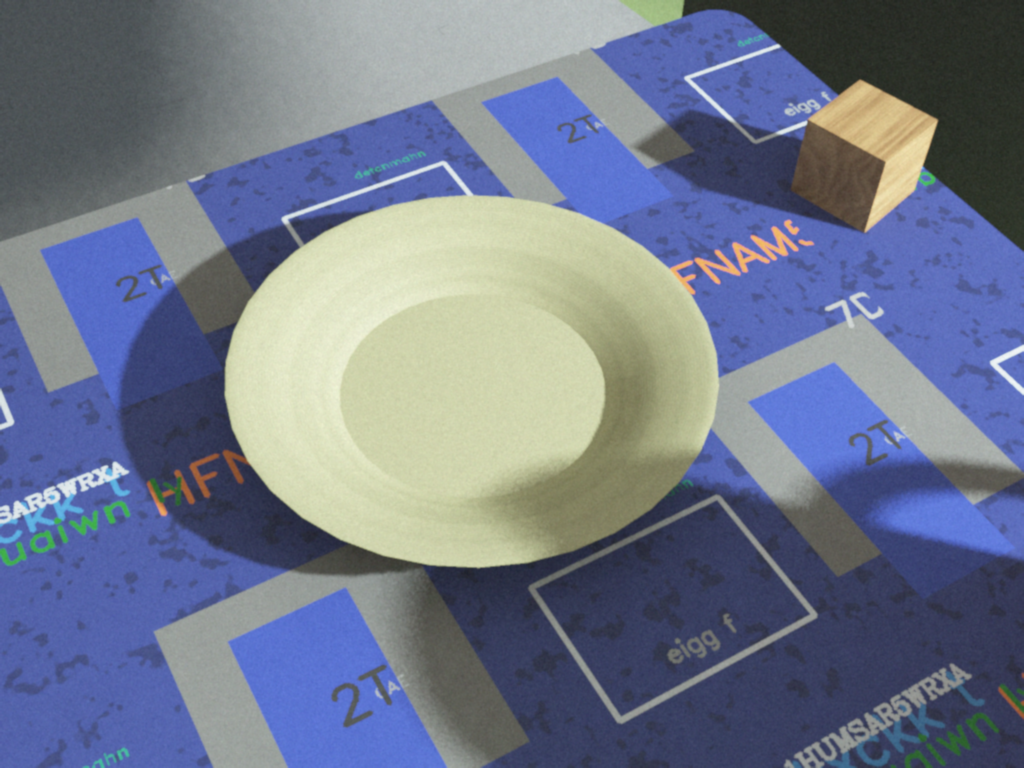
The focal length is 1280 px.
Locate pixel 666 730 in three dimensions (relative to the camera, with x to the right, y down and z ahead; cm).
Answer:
(3.8, 8.5, 31.6)

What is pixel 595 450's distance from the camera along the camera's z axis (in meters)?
0.36

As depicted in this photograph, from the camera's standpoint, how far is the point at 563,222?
41.0 centimetres

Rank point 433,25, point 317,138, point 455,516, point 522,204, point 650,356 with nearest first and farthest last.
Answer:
point 455,516, point 650,356, point 522,204, point 317,138, point 433,25

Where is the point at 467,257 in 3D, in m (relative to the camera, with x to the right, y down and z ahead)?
(-0.014, -0.040, 0.409)

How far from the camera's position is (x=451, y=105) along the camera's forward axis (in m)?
0.48

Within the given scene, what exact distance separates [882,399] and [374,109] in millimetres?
213

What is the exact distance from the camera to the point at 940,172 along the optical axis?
0.87 meters

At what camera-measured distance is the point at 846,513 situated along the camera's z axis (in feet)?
1.18

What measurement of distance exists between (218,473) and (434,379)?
0.07 m

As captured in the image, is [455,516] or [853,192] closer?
[455,516]

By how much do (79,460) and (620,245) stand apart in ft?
0.57

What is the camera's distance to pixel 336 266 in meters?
0.40

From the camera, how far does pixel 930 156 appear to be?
87.4cm

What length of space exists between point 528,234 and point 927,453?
0.14 metres

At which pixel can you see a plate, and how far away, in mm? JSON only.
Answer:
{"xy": [471, 381], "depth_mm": 383}

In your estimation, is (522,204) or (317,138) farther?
(317,138)

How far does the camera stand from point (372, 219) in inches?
16.06
